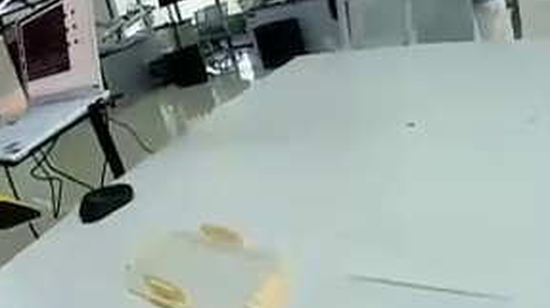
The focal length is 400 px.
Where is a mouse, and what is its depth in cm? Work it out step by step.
Pixel: (106, 198)
Edges: (78, 214), (132, 187)
Span in pixels = √((132 - 78)² + (214 - 187)²) = 60 px
Physical span ≈ 9.9 cm
Distance from the camera = focal length × physical span / span in pixels = 400 × 9.9 / 60 = 66.0 cm
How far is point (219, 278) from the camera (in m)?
0.409
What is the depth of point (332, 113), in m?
0.754
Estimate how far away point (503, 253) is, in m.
0.308
